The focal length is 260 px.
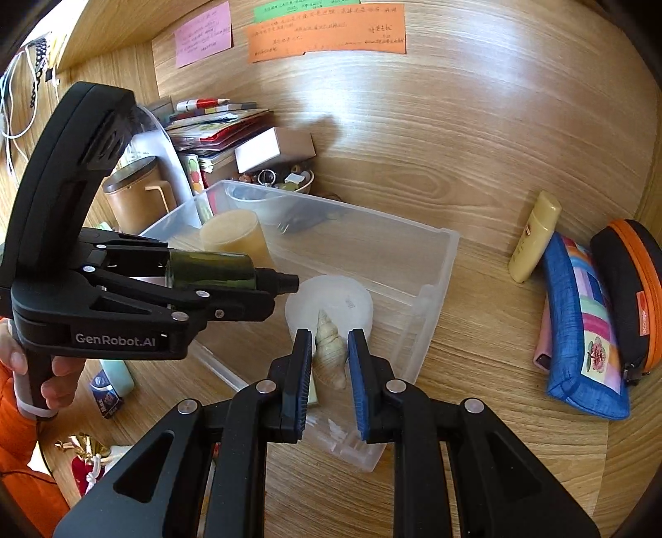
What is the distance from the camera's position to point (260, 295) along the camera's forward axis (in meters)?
0.140

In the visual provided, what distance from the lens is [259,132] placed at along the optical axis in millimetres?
301

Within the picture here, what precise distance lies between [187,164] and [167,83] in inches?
10.48

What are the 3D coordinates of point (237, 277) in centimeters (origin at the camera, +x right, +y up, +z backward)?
(-5.1, -0.1, -14.1)

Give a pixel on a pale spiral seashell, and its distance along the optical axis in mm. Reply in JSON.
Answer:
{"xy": [329, 352], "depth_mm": 120}

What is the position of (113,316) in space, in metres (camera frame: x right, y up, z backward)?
(-0.073, -0.014, -0.064)

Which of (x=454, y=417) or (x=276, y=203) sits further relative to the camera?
(x=276, y=203)

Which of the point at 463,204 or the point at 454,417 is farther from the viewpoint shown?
the point at 463,204

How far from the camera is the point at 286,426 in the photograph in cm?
6.4

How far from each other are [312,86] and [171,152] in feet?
0.623

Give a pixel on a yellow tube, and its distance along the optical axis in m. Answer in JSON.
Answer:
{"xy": [533, 236], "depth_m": 0.191}

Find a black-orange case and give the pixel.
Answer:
(629, 285)

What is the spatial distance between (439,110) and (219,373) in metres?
0.290

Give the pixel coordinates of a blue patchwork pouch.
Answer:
(579,331)

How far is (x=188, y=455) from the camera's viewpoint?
0.156 ft

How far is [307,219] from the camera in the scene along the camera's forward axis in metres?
0.234

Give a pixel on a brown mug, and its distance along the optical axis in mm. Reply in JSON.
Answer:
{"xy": [132, 198], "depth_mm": 246}

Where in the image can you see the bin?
(435, 285)

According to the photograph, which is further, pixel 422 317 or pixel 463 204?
pixel 463 204

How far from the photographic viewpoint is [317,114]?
0.271m

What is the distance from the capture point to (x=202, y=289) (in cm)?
11.9

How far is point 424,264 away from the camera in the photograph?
19.8 cm
